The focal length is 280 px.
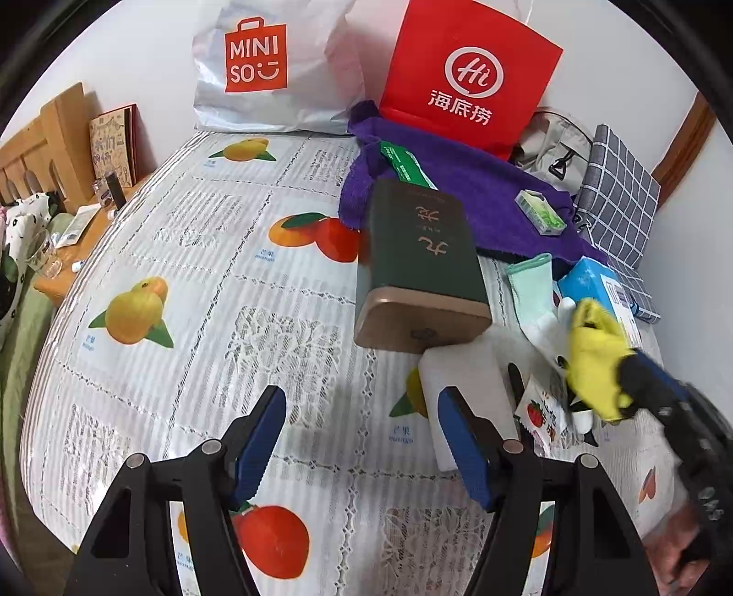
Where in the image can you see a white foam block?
[463,381]

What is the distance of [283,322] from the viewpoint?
0.197 m

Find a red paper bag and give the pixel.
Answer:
(467,78)

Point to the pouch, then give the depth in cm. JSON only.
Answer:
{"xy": [591, 349], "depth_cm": 14.7}

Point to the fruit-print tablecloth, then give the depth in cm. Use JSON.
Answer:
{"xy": [193, 257], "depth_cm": 20.5}

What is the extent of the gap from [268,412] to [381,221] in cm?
13.8

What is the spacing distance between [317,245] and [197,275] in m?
0.105

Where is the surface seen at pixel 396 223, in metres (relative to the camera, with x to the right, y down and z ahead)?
(0.023, -0.063, 0.179)

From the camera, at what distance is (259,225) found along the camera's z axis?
9.30 inches

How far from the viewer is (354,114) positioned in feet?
1.044

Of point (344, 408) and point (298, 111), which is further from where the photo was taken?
point (298, 111)

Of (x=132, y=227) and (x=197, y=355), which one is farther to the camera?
(x=132, y=227)

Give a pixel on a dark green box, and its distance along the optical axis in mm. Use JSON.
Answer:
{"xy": [422, 257], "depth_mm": 167}

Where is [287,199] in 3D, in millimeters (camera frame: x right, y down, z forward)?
(-75, -120, 258)

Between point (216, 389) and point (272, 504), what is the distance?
8.1 cm

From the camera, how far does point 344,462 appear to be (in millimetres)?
158

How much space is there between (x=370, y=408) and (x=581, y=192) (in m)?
0.472

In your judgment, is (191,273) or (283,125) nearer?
(191,273)

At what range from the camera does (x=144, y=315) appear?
17.1 centimetres

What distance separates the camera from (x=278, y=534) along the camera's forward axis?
0.413ft

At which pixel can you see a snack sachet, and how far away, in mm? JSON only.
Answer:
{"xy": [543, 413], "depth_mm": 188}

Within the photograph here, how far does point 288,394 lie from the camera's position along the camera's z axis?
171mm

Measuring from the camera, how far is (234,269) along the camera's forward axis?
208mm
